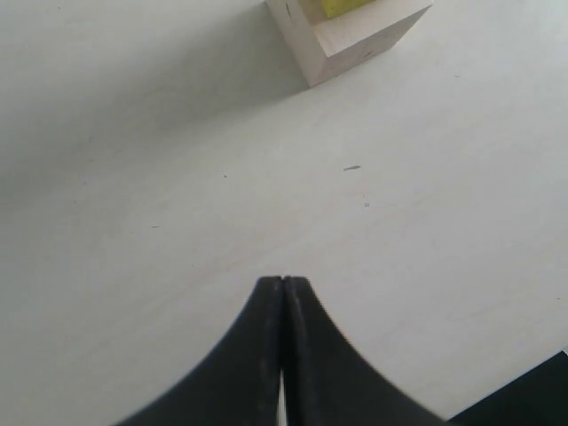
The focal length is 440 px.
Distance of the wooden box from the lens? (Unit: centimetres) 27.5
